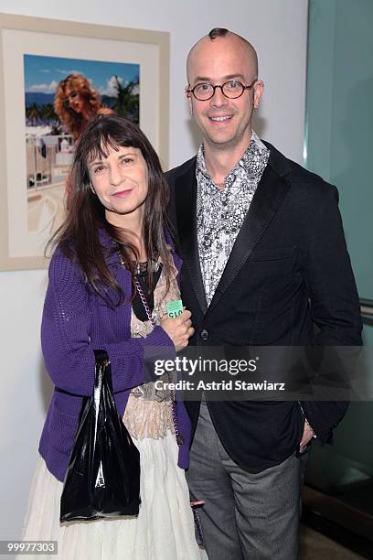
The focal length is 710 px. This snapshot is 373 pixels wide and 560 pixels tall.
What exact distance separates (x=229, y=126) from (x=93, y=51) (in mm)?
1058

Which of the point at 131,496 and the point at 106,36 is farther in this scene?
the point at 106,36

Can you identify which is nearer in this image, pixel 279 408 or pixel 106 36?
pixel 279 408

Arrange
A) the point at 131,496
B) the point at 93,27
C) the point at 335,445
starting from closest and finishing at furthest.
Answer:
1. the point at 131,496
2. the point at 93,27
3. the point at 335,445

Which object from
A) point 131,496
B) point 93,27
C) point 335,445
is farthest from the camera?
point 335,445

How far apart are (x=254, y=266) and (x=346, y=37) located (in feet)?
5.72

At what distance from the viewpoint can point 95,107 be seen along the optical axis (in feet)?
9.54

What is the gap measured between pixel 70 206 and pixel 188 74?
1.83 ft

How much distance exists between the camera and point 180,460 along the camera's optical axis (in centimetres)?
203

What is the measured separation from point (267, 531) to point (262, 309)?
2.22 ft

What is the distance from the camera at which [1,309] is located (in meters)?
2.82

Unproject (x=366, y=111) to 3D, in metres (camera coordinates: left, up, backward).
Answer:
(-0.81, 0.76, -3.21)

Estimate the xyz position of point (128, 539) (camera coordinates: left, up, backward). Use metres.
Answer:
(0.15, -0.69, -1.90)

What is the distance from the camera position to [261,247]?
2059 millimetres

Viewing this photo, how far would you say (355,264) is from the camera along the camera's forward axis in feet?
10.9

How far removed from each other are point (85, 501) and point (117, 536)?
157mm

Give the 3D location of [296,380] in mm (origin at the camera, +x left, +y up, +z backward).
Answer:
(-334, -303, -2158)

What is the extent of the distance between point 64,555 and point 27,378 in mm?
1138

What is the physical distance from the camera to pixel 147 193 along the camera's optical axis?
81.4 inches

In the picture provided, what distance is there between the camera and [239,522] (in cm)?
222

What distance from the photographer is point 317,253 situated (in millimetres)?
2033

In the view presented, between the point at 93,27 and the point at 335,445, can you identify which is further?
the point at 335,445

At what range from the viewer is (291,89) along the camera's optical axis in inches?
137
